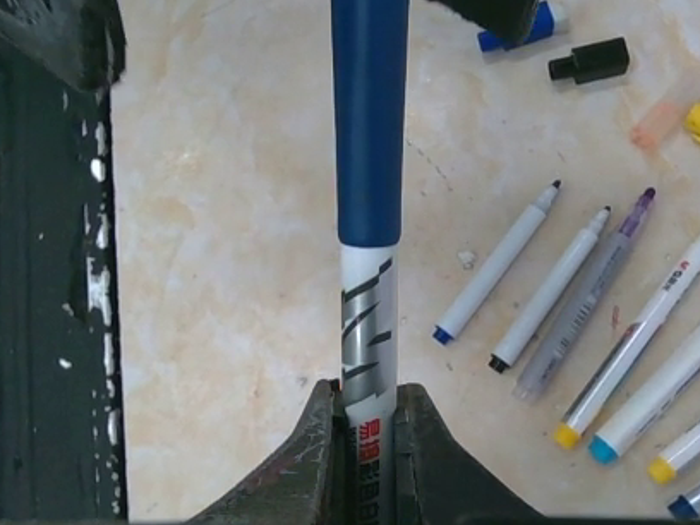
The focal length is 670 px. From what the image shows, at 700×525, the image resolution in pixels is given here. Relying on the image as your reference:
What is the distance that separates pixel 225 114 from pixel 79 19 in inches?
10.22

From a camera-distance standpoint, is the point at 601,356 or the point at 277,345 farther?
the point at 277,345

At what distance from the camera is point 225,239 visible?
0.320 m

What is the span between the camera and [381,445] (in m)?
0.123

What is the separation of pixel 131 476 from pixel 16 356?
0.268ft

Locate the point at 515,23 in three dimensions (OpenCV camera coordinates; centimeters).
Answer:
(3.3, -4.7, 13.3)

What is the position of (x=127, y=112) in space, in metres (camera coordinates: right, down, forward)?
(-0.110, -0.074, 0.347)

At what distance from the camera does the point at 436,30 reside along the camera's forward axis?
0.322 meters

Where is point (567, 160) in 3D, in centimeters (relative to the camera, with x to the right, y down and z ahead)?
(9.6, -4.5, 29.5)

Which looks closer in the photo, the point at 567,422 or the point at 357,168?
the point at 357,168

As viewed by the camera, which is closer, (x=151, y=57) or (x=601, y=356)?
(x=601, y=356)

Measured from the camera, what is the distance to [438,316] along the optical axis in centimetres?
29.1

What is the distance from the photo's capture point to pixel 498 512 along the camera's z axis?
0.251ft

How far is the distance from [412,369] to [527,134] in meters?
0.117

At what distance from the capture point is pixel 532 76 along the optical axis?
1.008 feet

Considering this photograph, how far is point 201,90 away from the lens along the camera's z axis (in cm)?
34.2

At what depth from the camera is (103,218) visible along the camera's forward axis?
0.335m

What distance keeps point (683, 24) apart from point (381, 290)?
0.845 feet

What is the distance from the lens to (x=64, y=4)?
8.2cm

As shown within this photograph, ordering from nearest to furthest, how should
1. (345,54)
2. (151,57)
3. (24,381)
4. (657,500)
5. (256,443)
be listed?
(345,54), (657,500), (256,443), (24,381), (151,57)

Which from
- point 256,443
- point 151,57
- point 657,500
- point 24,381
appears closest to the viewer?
point 657,500

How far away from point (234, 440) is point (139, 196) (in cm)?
12.7

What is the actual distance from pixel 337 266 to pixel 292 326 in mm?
34
